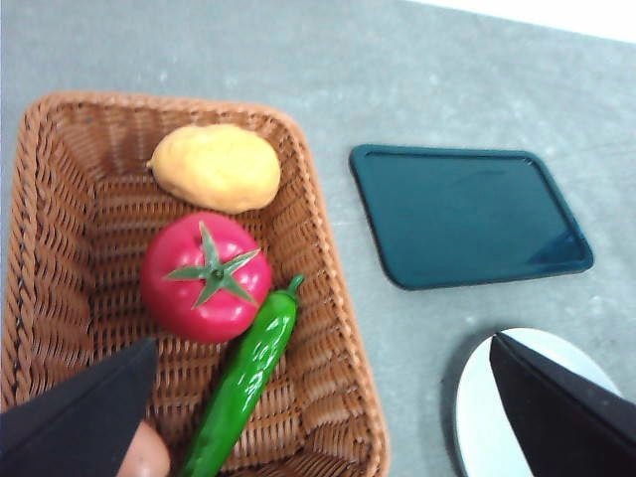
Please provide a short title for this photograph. Produce Basket Beside Tableware
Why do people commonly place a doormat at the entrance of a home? A doormat allows people to wipe dirt and moisture from their shoes before entering.
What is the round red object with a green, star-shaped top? A tomato
How far off is the green pepper located at <243, 382> from the tomato located at <206, 277>? Report lengths in millimeters. 71 millimeters.
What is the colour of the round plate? White
